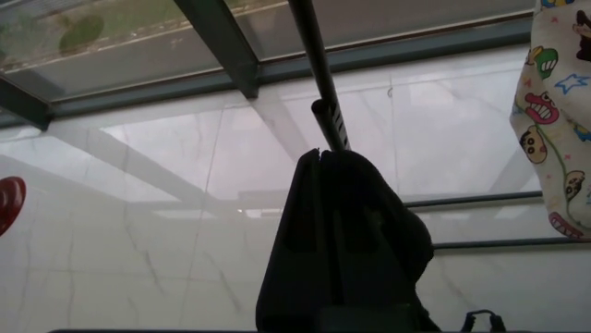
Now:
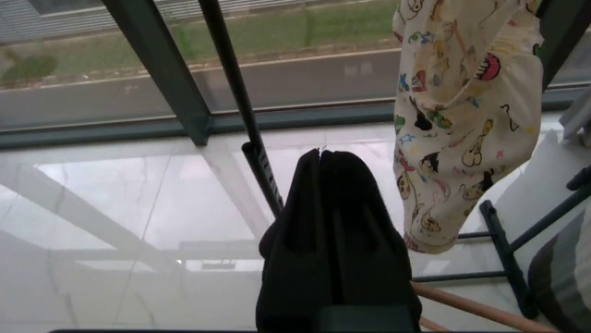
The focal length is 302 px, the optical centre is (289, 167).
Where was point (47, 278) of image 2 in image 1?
[126, 232]
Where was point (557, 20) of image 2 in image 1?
out of view
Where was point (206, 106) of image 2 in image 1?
[253, 54]
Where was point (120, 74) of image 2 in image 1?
[165, 28]
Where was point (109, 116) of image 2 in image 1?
[159, 73]
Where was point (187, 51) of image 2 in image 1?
out of view
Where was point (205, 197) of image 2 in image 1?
[260, 152]
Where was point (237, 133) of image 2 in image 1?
[290, 81]
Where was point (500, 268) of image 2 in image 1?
out of view
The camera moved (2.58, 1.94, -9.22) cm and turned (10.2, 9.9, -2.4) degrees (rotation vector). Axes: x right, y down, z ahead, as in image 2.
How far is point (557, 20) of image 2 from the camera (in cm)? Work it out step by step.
Same point in image 1: out of view, so can't triangulate
Estimated depth ≈ 104.6 cm
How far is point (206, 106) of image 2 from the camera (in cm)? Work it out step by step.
Same point in image 1: (253, 54)
Lens distortion: small
With the camera's turn undone = (253, 54) rotated by (-10.2, -9.9, 2.4) degrees = (205, 107)
Disparity in x = 205 - 206 = -1 px, too small to triangulate
Estimated depth ≈ 156.6 cm
